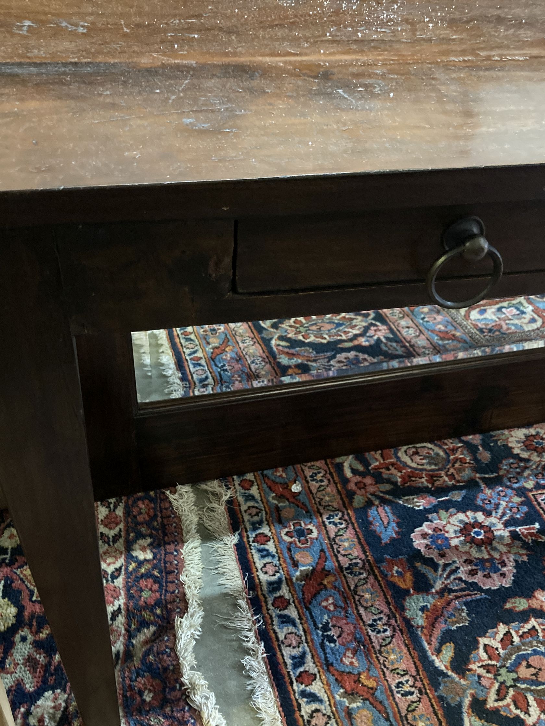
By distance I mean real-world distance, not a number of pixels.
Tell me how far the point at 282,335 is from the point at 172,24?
653mm

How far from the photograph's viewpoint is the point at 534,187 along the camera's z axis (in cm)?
56

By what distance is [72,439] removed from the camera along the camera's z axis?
1.95ft

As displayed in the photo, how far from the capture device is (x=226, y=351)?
1270 millimetres

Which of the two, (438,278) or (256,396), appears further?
(256,396)

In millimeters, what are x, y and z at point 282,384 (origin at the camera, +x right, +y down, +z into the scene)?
(20, 42, 1254)

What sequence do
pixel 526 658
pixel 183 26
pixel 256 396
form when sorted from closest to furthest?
pixel 183 26 < pixel 526 658 < pixel 256 396

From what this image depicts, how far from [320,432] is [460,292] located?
0.72 m

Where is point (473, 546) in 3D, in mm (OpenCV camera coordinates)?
(374, 343, 1191)

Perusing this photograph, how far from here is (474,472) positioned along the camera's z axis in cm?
135

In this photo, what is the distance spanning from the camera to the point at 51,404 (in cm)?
57

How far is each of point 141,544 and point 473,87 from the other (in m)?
0.90

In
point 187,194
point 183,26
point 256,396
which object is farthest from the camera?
point 256,396

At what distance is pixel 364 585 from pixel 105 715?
475mm

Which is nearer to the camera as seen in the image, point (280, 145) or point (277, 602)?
point (280, 145)

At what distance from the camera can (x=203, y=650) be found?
101 cm

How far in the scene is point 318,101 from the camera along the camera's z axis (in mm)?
616

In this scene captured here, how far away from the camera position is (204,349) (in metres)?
1.25

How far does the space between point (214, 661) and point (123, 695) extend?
0.47 feet

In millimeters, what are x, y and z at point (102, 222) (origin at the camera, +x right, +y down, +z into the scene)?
(-131, -108, 503)

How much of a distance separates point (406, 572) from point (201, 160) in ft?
2.87

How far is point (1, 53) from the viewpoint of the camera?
2.14 ft

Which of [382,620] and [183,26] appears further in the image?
[382,620]
